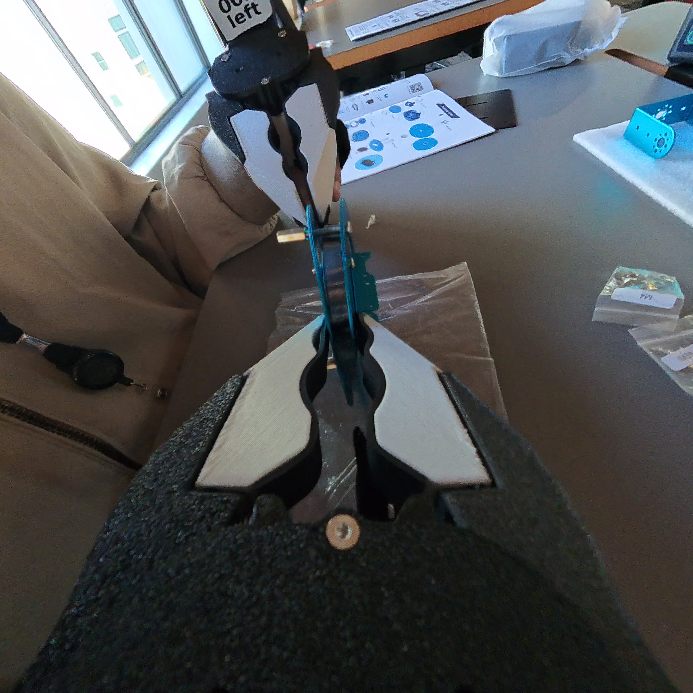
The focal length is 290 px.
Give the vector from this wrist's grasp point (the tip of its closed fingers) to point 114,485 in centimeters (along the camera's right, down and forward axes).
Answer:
(-16.6, 11.5, 5.6)

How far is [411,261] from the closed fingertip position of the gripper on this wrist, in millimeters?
155

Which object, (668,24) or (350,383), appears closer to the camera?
(350,383)

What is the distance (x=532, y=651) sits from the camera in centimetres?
3.9

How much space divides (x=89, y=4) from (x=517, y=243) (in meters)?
3.761

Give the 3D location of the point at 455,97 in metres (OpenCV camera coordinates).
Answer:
(0.178, -0.407, 0.476)

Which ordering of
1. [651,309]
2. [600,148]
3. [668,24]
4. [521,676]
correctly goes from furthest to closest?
[668,24] > [600,148] > [651,309] > [521,676]

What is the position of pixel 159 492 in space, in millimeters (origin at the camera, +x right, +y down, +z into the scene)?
(-40, 31, 62)

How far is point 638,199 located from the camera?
257 mm

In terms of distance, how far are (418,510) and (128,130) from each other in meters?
3.532

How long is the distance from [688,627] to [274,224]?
433 millimetres

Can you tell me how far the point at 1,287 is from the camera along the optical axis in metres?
0.188

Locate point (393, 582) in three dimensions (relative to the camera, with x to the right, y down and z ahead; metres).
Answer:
(0.007, 0.037, 0.045)

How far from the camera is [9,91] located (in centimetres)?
23.1

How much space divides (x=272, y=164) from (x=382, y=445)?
186mm

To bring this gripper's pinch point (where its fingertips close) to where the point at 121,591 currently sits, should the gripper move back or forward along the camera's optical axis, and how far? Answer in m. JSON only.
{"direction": "back", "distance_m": 0.105}

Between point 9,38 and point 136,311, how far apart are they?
279.8 centimetres

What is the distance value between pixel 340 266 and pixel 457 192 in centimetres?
27.2

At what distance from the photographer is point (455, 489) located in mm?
63

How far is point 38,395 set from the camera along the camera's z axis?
19.3 cm

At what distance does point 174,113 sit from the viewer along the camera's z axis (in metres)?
2.984

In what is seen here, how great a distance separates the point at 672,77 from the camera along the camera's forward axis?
373 mm

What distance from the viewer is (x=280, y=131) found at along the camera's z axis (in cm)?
21.8

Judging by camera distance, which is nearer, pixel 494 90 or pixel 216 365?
pixel 216 365

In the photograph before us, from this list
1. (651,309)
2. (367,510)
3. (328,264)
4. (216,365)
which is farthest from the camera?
(216,365)

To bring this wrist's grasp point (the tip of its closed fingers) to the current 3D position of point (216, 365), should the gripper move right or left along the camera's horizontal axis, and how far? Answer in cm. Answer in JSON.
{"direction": "left", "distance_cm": 11.5}

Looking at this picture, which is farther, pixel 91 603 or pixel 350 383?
pixel 350 383
